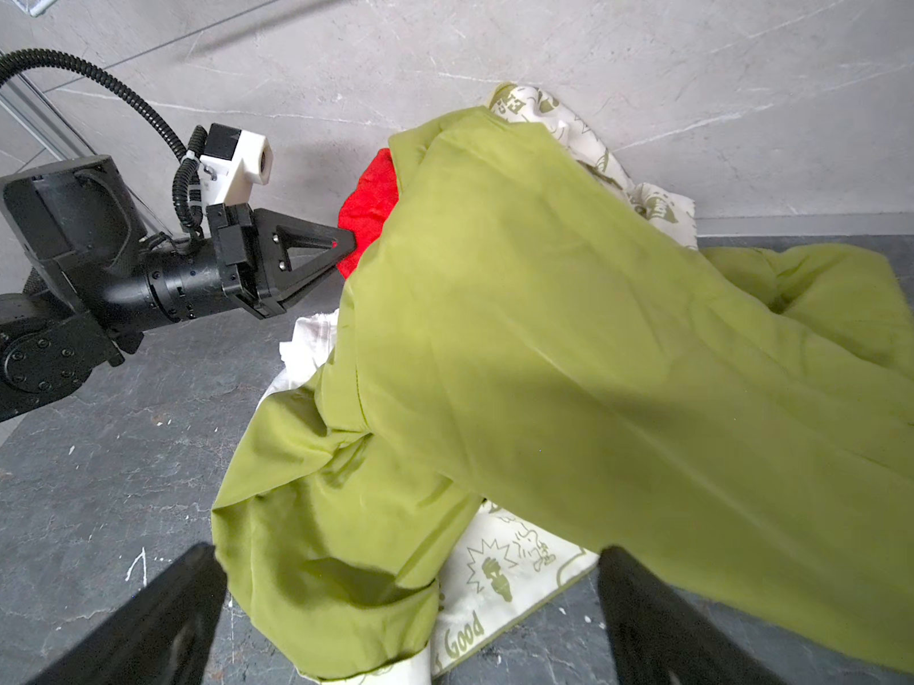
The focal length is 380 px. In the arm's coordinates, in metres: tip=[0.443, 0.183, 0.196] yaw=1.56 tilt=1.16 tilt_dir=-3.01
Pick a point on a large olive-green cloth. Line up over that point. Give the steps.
Large olive-green cloth: pixel (701, 410)
Spot straight below the gripper: (497, 620)
Gap right in the picture ≈ 0.115 m
Gap up in the picture ≈ 0.066 m
Picture right, in the arm's axes = (cos(yaw), sin(yaw)) = (cos(1.56), sin(1.56)) = (0.011, 1.000)
Picture up, in the arm's axes = (-sin(yaw), cos(yaw)) = (-1.000, 0.011)
Move = gap right × picture right + gap up × picture up = 0.115 × (0.011, 1.000) + 0.066 × (-1.000, 0.011) = (-0.065, 0.116) m
Goal = tip + move = (0.443, 0.183) + (-0.065, 0.116) = (0.378, 0.299) m
Length of the move = √((-0.065)² + 0.116²) = 0.133 m
Lined up already (within 0.02 m)? 0.133 ≥ 0.02, so no
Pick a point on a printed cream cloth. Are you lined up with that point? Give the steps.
Printed cream cloth: pixel (518, 103)
Spot straight below the gripper: (497, 620)
Gap right in the picture ≈ 0.080 m
Gap up in the picture ≈ 0.299 m
Picture right, in the arm's axes = (cos(yaw), sin(yaw)) = (cos(1.56), sin(1.56)) = (0.011, 1.000)
Picture up, in the arm's axes = (-sin(yaw), cos(yaw)) = (-1.000, 0.011)
Move = gap right × picture right + gap up × picture up = 0.080 × (0.011, 1.000) + 0.299 × (-1.000, 0.011) = (-0.298, 0.083) m
Goal = tip + move = (0.443, 0.183) + (-0.298, 0.083) = (0.145, 0.266) m
Length of the move = √((-0.298)² + 0.083²) = 0.309 m
Lined up (within 0.02 m)? 0.309 ≥ 0.02, so no
